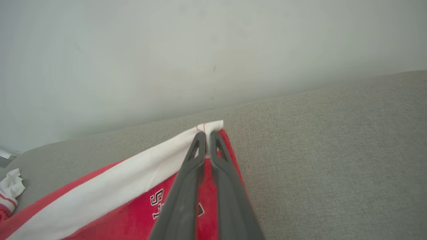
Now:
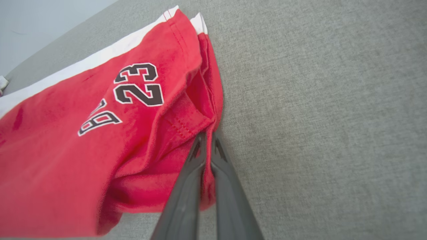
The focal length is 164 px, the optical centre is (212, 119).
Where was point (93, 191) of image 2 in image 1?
out of view
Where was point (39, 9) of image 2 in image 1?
[70, 98]
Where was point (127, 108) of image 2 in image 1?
out of view
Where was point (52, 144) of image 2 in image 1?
out of view
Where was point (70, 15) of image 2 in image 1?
[99, 105]
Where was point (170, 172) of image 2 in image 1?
out of view
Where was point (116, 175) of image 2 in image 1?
out of view
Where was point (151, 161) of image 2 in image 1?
out of view
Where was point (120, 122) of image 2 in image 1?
out of view
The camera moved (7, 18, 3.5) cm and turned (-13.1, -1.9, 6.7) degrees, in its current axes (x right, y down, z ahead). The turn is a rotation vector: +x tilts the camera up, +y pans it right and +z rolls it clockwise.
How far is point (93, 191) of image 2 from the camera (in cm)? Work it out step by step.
Same point in image 1: out of view, so can't triangulate
Estimated depth ≈ 8.9 cm
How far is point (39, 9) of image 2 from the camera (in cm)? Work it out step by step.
Same point in image 1: (70, 98)
Lens distortion: too large to triangulate
Estimated depth ≈ 40.4 cm
